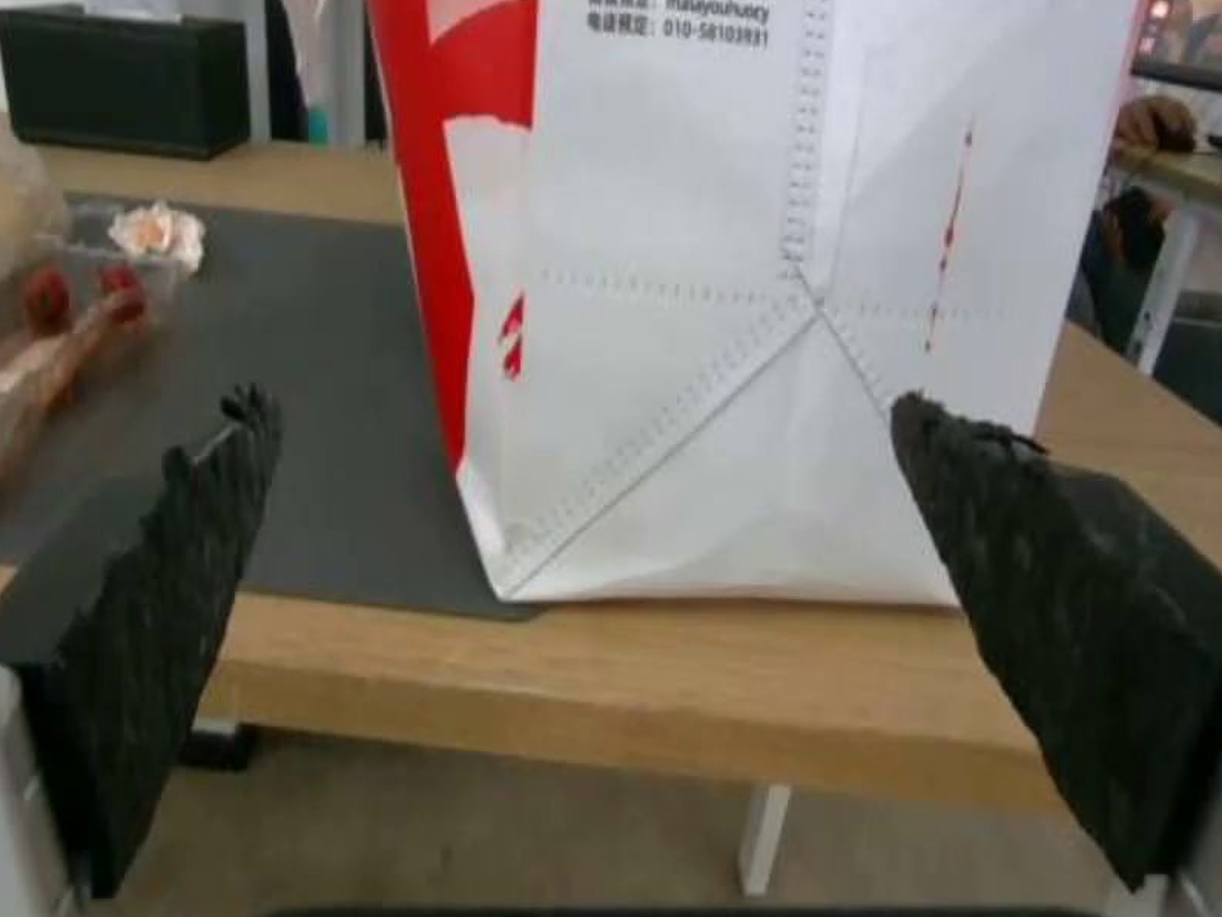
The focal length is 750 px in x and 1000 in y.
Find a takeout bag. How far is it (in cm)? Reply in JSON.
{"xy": [777, 251], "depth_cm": 24.6}
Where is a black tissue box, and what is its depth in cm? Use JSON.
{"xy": [123, 79], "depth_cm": 74.9}
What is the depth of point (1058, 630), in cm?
8.8
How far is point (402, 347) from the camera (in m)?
0.456
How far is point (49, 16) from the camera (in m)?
0.736
